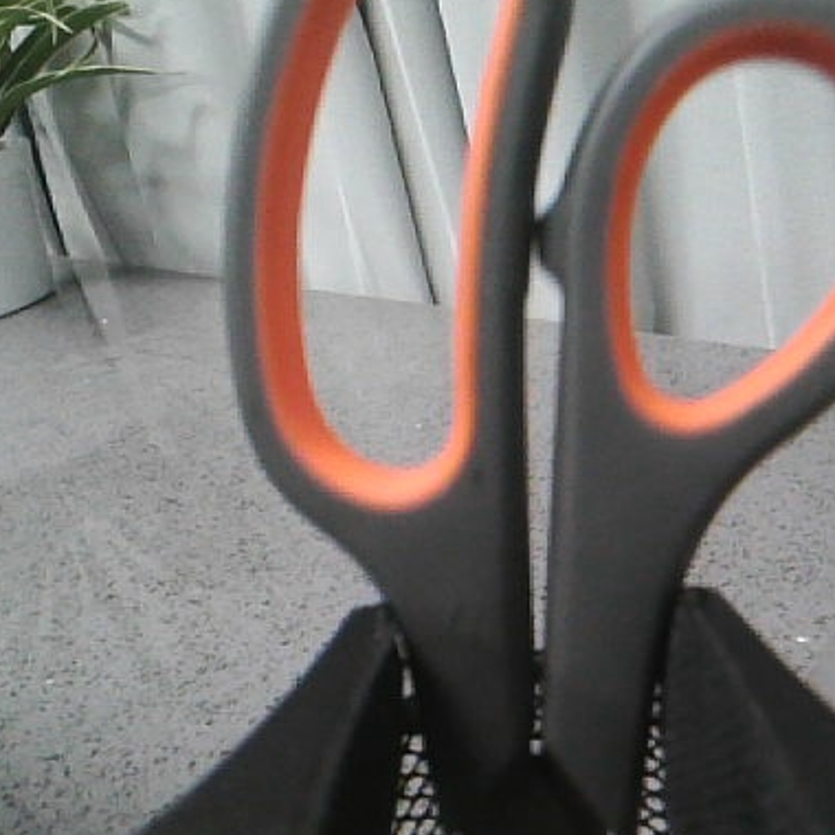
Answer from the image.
- From the wrist camera view, how far is the scissors at <649, 460> from the fingertips (cm)? Digits only.
= 3.2
